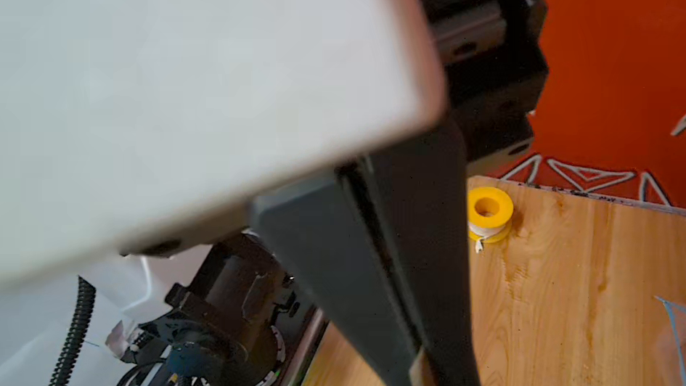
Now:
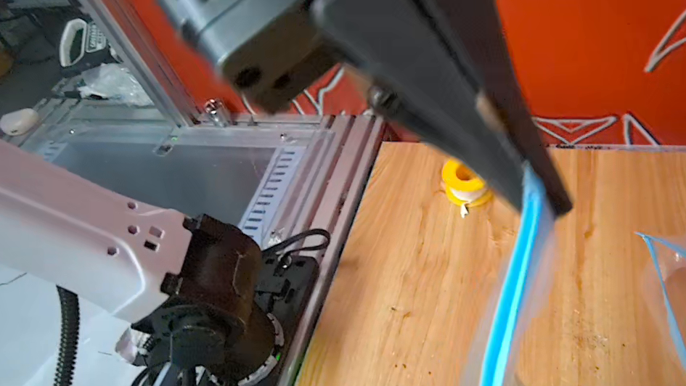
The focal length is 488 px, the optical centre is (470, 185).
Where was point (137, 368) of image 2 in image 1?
[126, 365]
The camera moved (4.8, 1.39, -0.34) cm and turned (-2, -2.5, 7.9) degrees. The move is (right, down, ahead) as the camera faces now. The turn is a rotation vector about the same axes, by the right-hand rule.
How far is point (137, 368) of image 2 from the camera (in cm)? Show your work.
In image 1: (126, 365)
Lens distortion: small, but non-square pixels can throw off triangulation
Depth by eye ~ 46.9 cm
